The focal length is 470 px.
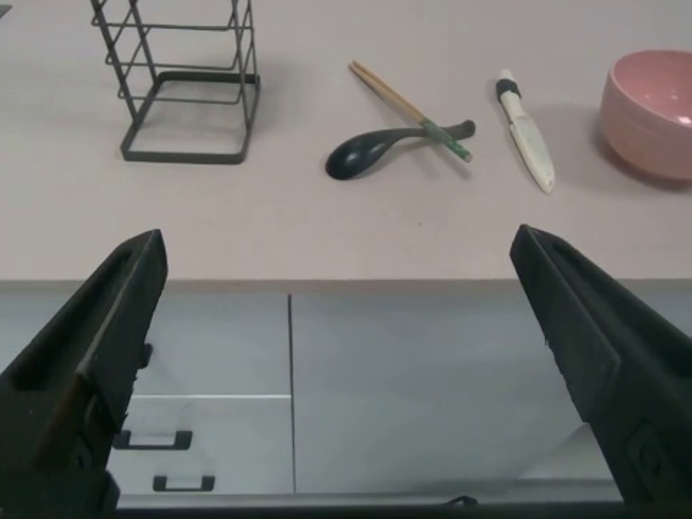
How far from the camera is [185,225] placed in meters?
0.361

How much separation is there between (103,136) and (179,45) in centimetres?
19.8

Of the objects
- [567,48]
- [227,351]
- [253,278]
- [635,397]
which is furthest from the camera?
[567,48]

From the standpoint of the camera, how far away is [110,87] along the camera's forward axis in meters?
0.485

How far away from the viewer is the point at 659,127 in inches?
15.71

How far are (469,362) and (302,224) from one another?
0.242 meters

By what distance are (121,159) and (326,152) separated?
18.7cm

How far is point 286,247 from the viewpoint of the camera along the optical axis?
35.8 centimetres

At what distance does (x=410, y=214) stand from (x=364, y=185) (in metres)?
0.051

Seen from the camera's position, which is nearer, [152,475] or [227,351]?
[227,351]

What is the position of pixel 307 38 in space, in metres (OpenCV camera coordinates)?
(-0.052, -0.287, 0.609)

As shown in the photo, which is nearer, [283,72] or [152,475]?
[283,72]

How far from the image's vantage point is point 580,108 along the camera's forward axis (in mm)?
553

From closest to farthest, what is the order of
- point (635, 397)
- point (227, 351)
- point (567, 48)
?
1. point (635, 397)
2. point (227, 351)
3. point (567, 48)

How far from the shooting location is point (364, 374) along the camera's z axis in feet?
1.619

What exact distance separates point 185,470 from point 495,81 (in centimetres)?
72.6

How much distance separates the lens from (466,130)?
0.480m

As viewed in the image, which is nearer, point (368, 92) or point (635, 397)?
point (635, 397)

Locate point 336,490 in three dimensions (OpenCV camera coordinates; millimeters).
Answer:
(-21, 454, 913)

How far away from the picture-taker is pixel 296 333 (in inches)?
16.39

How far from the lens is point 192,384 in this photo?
0.484m

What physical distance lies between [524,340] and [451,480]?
550mm

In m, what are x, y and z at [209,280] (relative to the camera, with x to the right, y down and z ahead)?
(-0.099, 0.015, 0.329)
